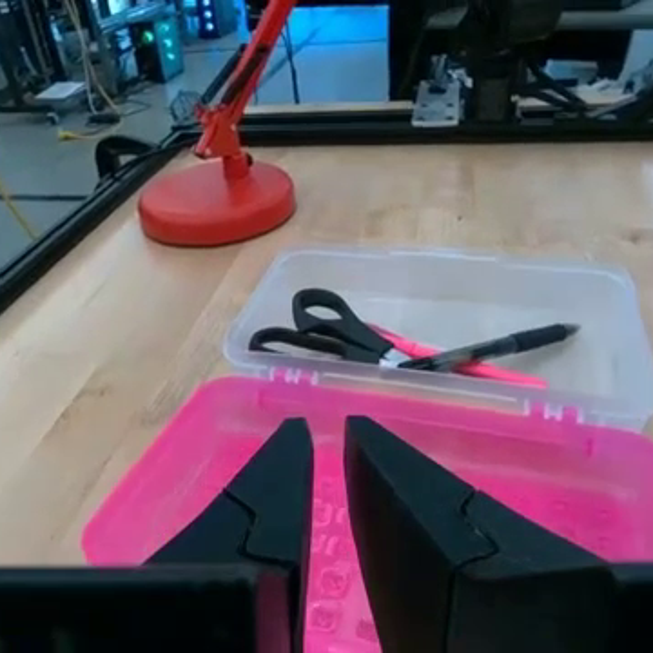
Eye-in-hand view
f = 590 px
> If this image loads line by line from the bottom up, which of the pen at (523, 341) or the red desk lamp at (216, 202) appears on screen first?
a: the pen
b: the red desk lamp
a
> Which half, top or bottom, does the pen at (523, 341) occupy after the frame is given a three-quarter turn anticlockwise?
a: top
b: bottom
b
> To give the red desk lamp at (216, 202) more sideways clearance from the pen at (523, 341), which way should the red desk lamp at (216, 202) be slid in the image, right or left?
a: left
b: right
a
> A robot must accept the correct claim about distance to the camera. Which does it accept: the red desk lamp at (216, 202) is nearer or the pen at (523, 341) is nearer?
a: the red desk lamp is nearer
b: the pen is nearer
b
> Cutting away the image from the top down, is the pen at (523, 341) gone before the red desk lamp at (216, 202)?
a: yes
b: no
b
